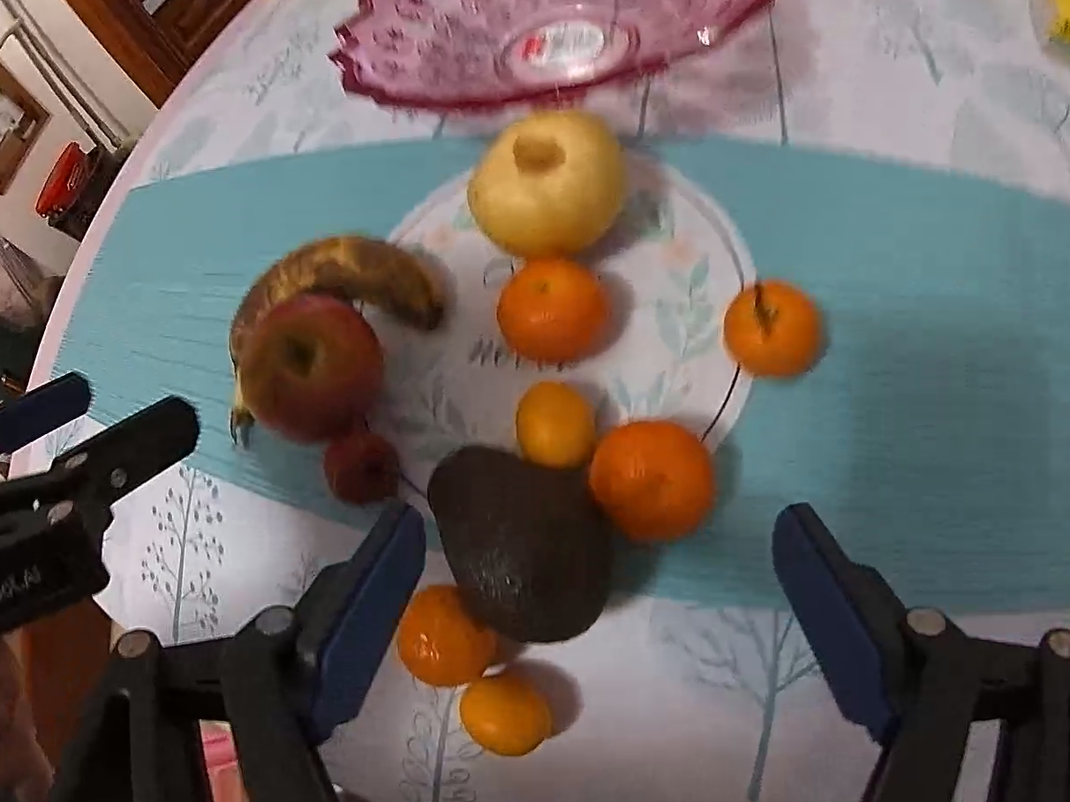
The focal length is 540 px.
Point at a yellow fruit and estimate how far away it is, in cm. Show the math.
Pixel: (554, 424)
Edge pixels: (516, 424), (595, 424)
Apparent size = 595 − 516 = 79 px
Actual size ≈ 3.0 cm
Depth = focal length × actual size / apparent size = 540 × 3.0 / 79 = 20.5 cm
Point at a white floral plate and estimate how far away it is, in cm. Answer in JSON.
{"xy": [673, 261], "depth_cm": 24.6}
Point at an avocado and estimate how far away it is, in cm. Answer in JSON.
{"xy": [525, 539], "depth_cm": 16.3}
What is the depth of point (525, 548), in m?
0.162
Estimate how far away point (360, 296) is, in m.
0.244
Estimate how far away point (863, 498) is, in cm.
19.4
